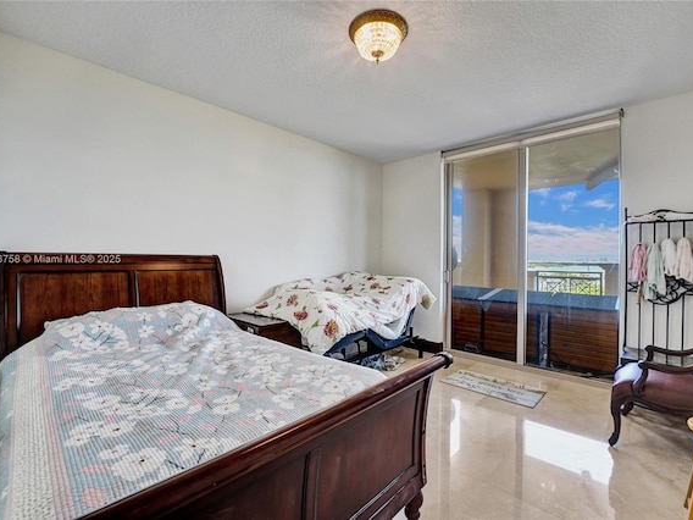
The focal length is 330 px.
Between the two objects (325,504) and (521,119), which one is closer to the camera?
(325,504)

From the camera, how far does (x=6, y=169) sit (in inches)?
83.8

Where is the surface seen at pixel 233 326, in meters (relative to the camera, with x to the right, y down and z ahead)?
(-0.87, 0.52, 2.59)

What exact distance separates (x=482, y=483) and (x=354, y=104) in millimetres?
2954

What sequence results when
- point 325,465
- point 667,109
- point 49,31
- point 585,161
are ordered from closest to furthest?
point 325,465 < point 49,31 < point 667,109 < point 585,161

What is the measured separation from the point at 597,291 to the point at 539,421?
1.63 metres

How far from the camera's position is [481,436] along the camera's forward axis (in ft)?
7.42

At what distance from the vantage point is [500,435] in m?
2.27

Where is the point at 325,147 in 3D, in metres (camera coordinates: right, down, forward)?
(-0.26, -1.40, 4.10)

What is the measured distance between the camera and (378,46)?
190cm

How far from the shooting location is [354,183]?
4.46 m

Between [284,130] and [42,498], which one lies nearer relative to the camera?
[42,498]

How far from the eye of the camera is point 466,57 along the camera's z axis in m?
2.22

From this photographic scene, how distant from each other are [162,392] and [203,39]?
2088 mm

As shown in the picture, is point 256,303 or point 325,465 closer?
point 325,465

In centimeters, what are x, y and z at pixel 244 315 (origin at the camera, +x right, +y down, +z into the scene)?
(-94, 52, 311)

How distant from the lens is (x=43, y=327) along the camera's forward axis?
7.07 feet

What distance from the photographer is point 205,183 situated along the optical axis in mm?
3018

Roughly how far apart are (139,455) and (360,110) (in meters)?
2.99

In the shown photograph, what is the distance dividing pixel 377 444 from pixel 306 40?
90.2 inches

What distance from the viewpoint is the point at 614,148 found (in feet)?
10.1

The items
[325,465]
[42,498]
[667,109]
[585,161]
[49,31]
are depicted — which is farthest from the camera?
[585,161]

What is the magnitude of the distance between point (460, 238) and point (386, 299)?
1.45 meters
